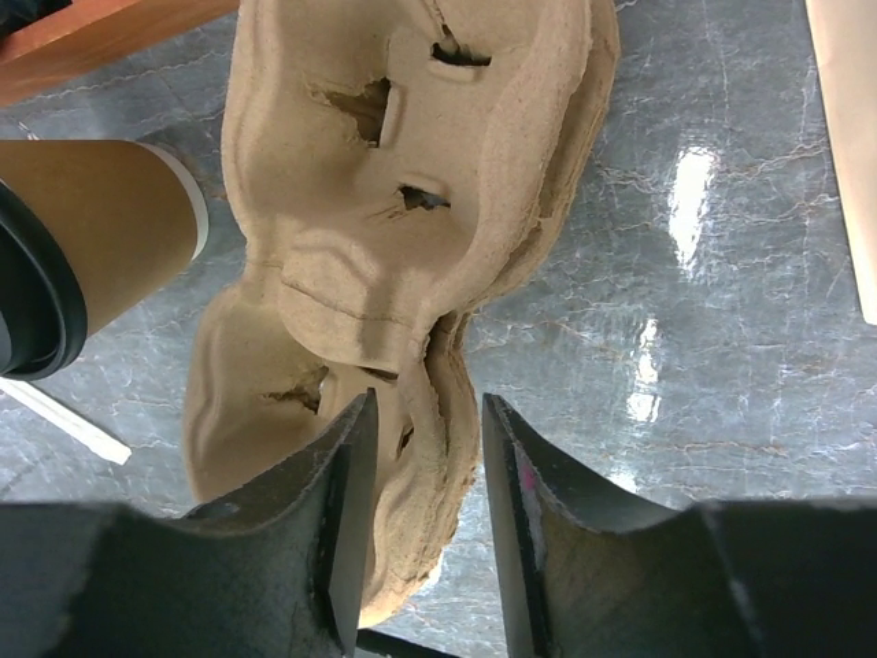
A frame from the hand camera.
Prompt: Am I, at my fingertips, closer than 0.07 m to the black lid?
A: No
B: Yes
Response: A: No

